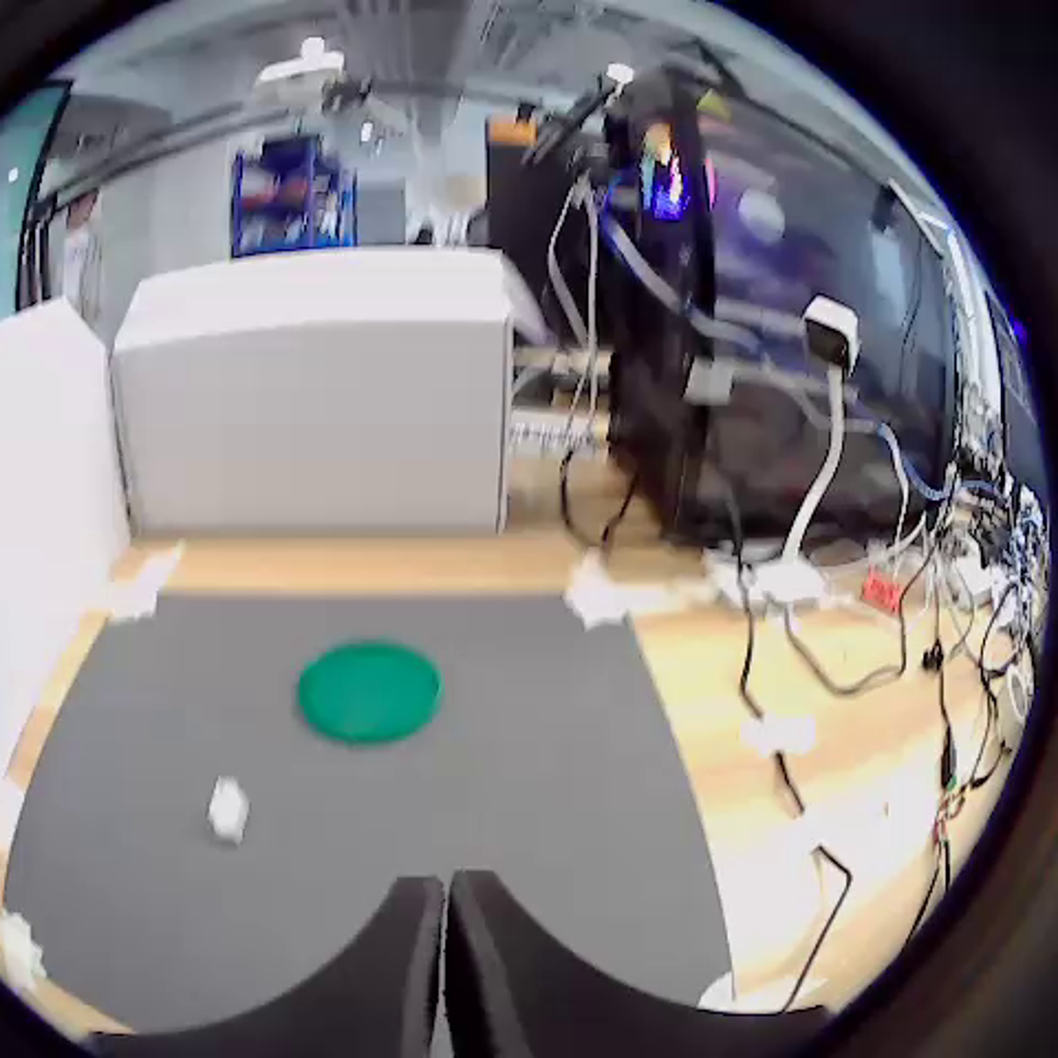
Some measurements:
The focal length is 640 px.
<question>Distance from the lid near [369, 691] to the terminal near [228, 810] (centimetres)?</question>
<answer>12.6 cm</answer>
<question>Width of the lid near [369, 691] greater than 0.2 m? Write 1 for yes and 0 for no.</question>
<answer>0</answer>
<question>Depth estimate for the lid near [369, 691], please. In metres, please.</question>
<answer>0.359 m</answer>
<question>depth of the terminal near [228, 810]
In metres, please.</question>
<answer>0.258 m</answer>
